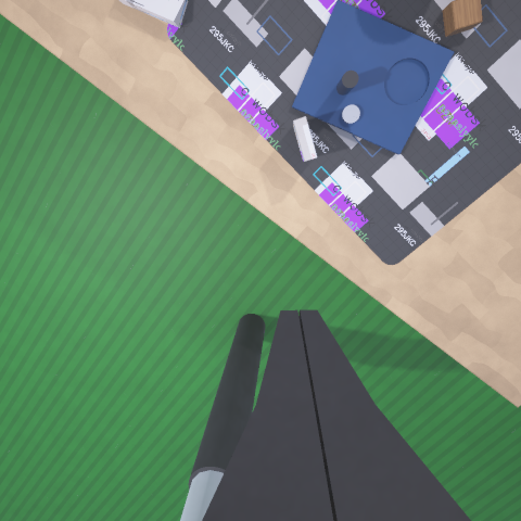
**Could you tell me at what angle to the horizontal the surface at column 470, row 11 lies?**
0 degrees

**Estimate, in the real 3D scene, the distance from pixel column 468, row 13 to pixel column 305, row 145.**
222 mm

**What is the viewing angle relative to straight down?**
17 degrees

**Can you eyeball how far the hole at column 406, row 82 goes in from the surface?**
5 mm

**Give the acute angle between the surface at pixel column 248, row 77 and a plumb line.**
90 degrees

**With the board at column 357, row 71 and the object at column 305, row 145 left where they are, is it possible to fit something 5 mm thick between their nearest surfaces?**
yes

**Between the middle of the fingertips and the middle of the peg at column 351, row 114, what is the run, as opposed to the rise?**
122 mm

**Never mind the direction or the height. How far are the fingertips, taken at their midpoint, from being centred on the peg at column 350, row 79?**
145 mm

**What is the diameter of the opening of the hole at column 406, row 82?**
51 mm

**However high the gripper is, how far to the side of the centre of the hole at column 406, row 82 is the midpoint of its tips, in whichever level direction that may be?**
188 mm

